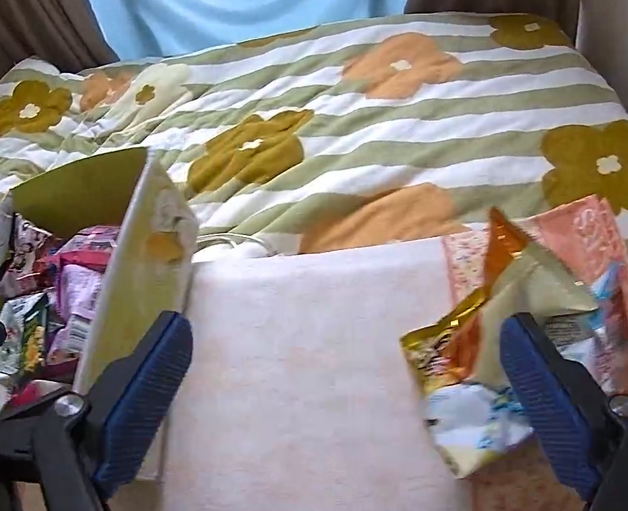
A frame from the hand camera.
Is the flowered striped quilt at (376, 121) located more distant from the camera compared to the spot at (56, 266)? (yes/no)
Yes.

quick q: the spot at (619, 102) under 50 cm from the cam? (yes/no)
No.

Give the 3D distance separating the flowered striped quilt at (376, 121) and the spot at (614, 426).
82.6 cm.

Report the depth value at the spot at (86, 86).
117.2 cm.

